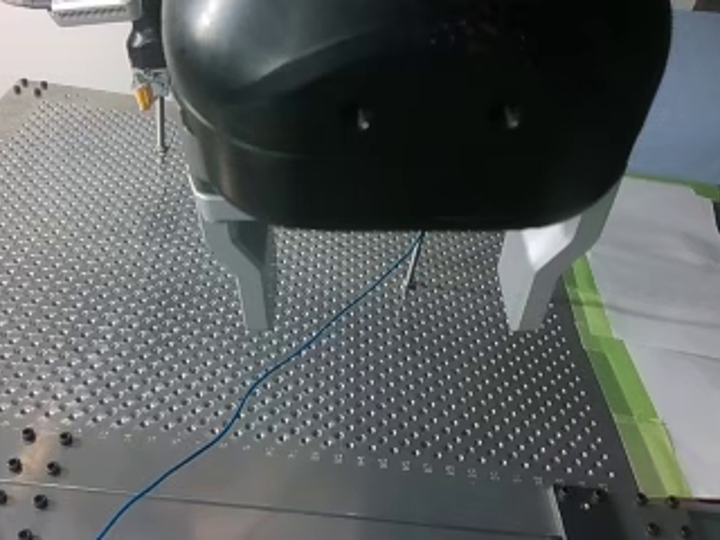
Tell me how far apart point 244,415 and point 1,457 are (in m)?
0.197

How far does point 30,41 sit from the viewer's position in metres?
1.488

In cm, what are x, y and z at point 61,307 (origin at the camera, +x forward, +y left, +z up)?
(67.8, 29.9, -3.7)

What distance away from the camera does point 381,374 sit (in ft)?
2.225

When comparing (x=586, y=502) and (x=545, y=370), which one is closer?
(x=586, y=502)

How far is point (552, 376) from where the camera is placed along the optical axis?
28.28 inches

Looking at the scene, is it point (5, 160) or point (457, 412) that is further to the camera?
point (5, 160)

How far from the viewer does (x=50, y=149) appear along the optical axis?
35.94 inches

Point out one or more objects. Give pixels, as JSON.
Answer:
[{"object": "thin blue cable", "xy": [244, 399]}]

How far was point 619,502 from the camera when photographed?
0.602m

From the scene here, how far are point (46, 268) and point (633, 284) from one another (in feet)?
2.323

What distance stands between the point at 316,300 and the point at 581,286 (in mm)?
342

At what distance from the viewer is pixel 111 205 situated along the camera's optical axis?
83.4cm

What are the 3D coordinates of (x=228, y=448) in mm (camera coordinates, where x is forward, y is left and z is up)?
(576, 112, -153)

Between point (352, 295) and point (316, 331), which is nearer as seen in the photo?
point (316, 331)

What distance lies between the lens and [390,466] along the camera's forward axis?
590 mm

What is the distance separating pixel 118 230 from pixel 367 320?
31.4cm

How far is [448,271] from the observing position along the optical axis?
84.1 cm
